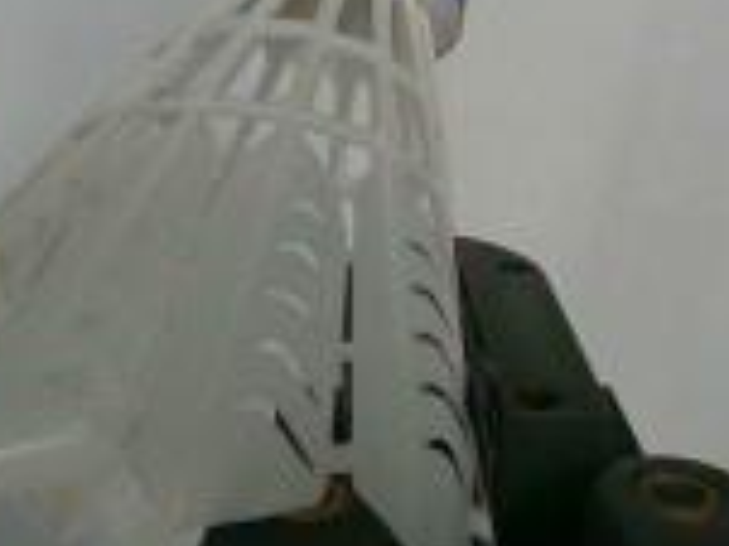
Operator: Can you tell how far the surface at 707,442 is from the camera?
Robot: 24 cm
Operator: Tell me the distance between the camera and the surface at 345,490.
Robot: 8 cm
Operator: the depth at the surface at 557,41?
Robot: 26 cm
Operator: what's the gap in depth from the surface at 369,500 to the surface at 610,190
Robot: 18 cm
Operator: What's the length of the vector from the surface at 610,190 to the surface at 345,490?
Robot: 19 cm
